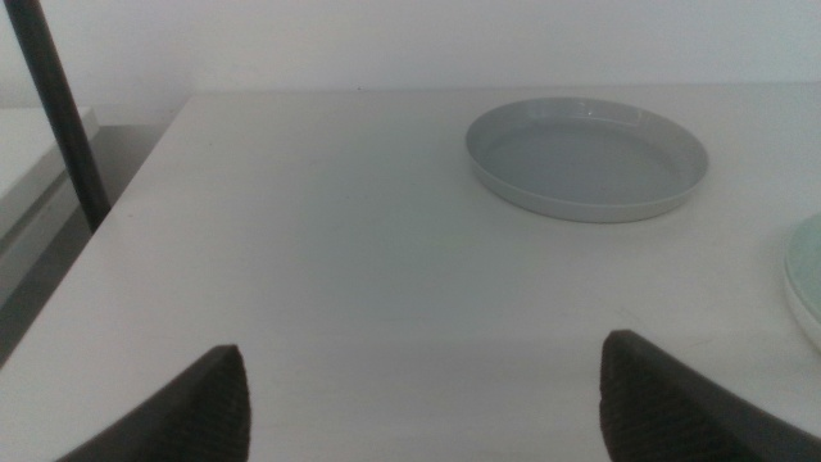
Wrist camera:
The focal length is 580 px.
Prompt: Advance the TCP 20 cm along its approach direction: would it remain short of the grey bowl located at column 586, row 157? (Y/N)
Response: Y.

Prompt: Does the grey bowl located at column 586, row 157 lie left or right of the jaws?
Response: Right!

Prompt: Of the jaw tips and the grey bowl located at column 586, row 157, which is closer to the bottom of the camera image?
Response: The jaw tips are nearer the bottom of the camera image than the grey bowl located at column 586, row 157.

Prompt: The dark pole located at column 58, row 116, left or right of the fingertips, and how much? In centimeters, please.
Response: Just about 24.4 cm left.

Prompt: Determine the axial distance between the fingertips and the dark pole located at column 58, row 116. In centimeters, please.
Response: Roughly 30.3 cm.

